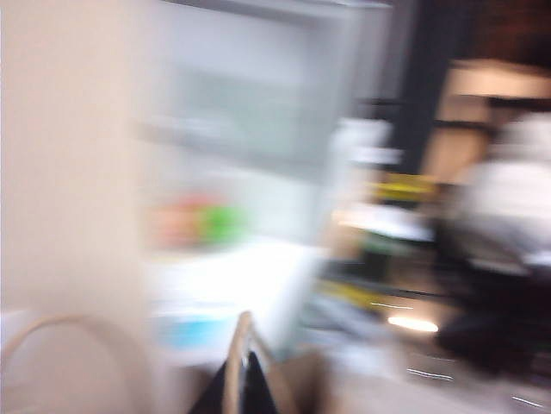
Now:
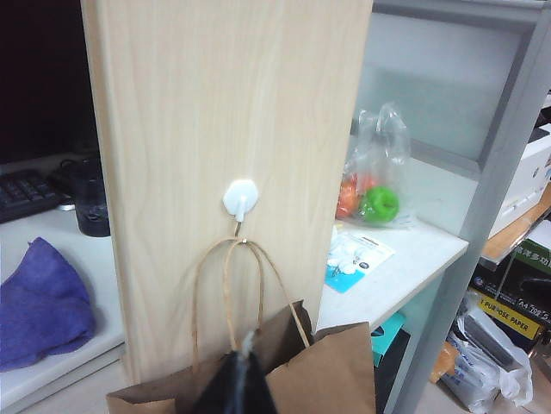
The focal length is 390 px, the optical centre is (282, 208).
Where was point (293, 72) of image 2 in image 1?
[22, 102]
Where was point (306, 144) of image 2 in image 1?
[83, 215]
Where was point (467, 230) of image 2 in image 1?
[312, 235]
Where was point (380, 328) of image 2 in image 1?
hidden
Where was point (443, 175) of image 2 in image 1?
[281, 182]
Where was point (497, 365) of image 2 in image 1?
[350, 344]
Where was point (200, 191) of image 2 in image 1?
out of view
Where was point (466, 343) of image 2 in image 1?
[321, 331]
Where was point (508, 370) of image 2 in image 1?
[360, 345]
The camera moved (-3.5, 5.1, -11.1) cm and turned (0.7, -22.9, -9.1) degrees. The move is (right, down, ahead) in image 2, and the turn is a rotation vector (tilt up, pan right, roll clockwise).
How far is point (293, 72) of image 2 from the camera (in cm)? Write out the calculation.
In image 1: (22, 102)
Lens distortion: small
Corrected for the turn = (22, 102) rotated by (-0.7, 22.9, 9.1) degrees = (223, 100)
Disparity in x = 223 − 293 = -70 px
Pixels from centre = 223 − 282 = -59 px
Depth = (focal length × move right − pixels from centre × move ahead) ÷ disparity = (390 × (-3.5) − (-59) × (-11.1)) ÷ (-70) = (-1365 − 654.9) ÷ (-70) = -2019.9 ÷ (-70) = 28.9 cm
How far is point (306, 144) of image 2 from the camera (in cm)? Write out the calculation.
In image 1: (83, 215)
Lens distortion: small
Corrected for the turn = (83, 215) rotated by (-0.7, 22.9, 9.1) degrees = (254, 202)
Disparity in y = 202 − 144 = 58 px
Pixels from centre = 202 − 208 = -6 px
Depth = (focal length × move down − pixels from centre × move ahead) ÷ disparity = (390 × 5.1 − (-6) × (-11.1)) ÷ 58 = (1989 − 66.6) ÷ 58 = 1922.4 ÷ 58 = 33.1 cm
